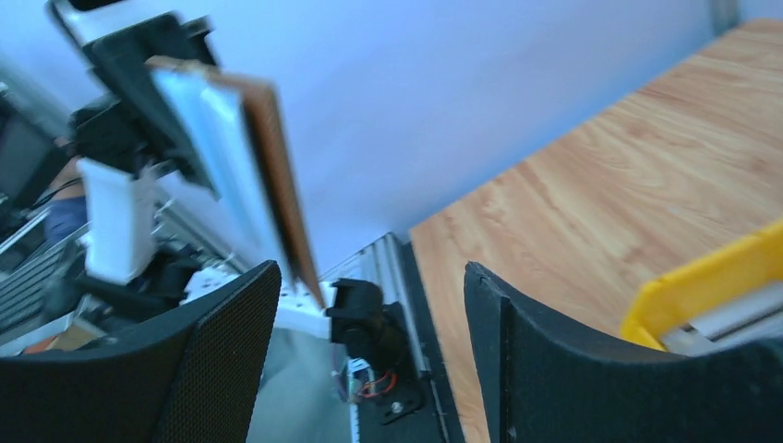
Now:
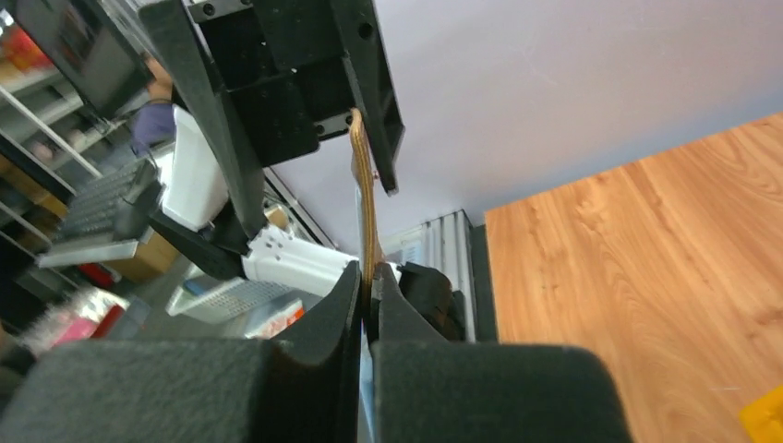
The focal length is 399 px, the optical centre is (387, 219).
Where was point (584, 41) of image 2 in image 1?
[455, 70]
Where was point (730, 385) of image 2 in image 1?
[615, 315]
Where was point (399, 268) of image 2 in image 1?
[334, 284]
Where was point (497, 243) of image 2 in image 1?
[423, 253]
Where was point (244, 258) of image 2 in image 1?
[181, 302]
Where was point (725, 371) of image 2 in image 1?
[610, 305]
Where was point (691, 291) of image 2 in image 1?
[577, 251]
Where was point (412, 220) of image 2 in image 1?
[347, 252]
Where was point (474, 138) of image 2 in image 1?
[385, 166]
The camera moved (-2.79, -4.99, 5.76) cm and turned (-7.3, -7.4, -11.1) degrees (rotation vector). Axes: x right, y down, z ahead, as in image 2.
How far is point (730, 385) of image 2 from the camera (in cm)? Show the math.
Match in image 1: (615, 315)
Lens distortion: small
Corrected for the turn = (615, 315) rotated by (7.3, 7.4, 11.1) degrees = (660, 318)
Shift in x = 660 - 730 = -70 px
Pixels from centre = 660 - 387 = 273 px
Depth = (focal length * move right - pixels from centre * move ahead) / shift = (399 * (-2.79) - 273 * 5.76) / (-70) = (-1113.21 - 1572.48) / (-70) = -2685.69 / (-70) = 38.4 cm
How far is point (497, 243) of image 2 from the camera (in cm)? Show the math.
Match in image 1: (423, 253)
Lens distortion: small
Corrected for the turn = (423, 253) rotated by (7.3, 7.4, 11.1) degrees = (473, 214)
Shift in y = 214 - 243 = -29 px
Pixels from centre = 214 - 219 = -5 px
Depth = (focal length * move down - pixels from centre * move ahead) / shift = (399 * (-4.99) - (-5) * 5.76) / (-29) = (-1991.01 - (-28.8)) / (-29) = -1962.21 / (-29) = 67.7 cm
